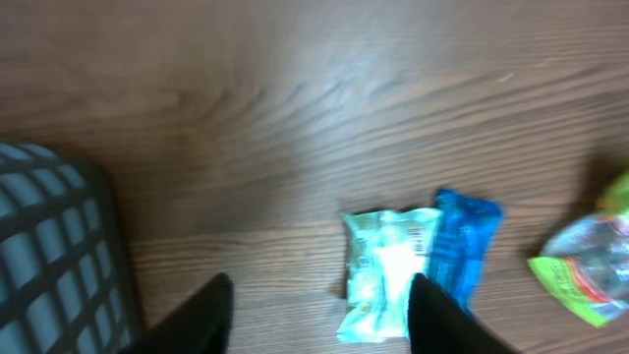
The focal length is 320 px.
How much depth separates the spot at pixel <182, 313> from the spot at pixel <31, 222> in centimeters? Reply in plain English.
The extra depth of the spot at pixel <31, 222> over the spot at pixel <182, 313> is 9.6 cm.
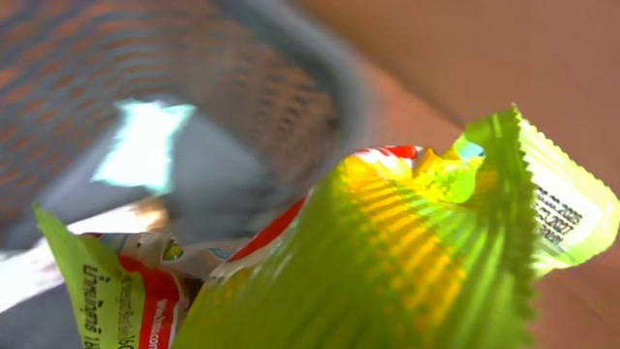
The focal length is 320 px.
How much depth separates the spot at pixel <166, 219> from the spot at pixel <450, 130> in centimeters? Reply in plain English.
The extra depth of the spot at pixel <450, 130> over the spot at pixel <166, 219> is 17.9 cm.
